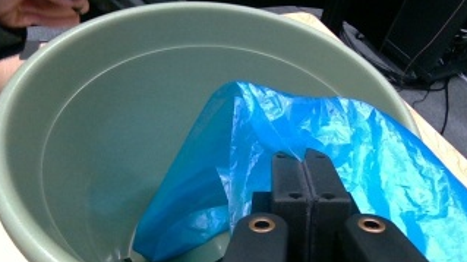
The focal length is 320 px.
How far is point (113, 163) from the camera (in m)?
0.241
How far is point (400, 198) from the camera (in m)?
0.116
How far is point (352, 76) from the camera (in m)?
0.222
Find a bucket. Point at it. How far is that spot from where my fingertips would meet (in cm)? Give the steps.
Where the fingertips would meet: at (291, 179), depth ≈ 11.2 cm
Bucket: at (101, 101), depth ≈ 21.3 cm
Forward = object depth − fingertip depth = 21.3 − 11.2 = 10.1 cm
Right of the fingertips ≈ -11.9 cm
Down from the fingertips ≈ -4.6 cm
Total distance = √(forward² + right² + down²) = √(10.1² + (-11.9)² + (-4.6)²) = 16.3 cm
